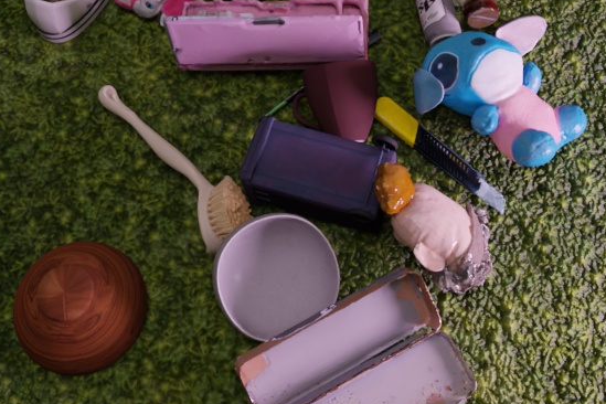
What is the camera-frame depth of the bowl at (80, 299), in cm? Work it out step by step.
Edges: (12, 308), (148, 308)
Actual size parallel to the image plane ~ 14.6 cm
Apparent size = 148 - 12 = 136 px
Focal length ~ 1010 px
Distance = focal length * actual size / apparent size = 1010 * 14.6 / 136 = 108.4 cm
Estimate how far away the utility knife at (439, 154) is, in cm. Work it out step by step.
Edges: (376, 101), (505, 207)
Actual size parallel to the image plane ~ 19.2 cm
Apparent size = sqrt((505 - 376)**2 + (207 - 101)**2) = 167 px
Distance = focal length * actual size / apparent size = 1010 * 19.2 / 167 = 116.1 cm
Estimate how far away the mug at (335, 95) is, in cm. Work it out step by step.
Edges: (361, 58), (361, 142)
Actual size parallel to the image plane ~ 9.7 cm
Apparent size = 142 - 58 = 84 px
Distance = focal length * actual size / apparent size = 1010 * 9.7 / 84 = 116.6 cm
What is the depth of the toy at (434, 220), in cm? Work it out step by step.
Edges: (376, 197), (491, 261)
Actual size parallel to the image plane ~ 13.9 cm
Apparent size = sqrt((491 - 376)**2 + (261 - 197)**2) = 132 px
Distance = focal length * actual size / apparent size = 1010 * 13.9 / 132 = 106.4 cm
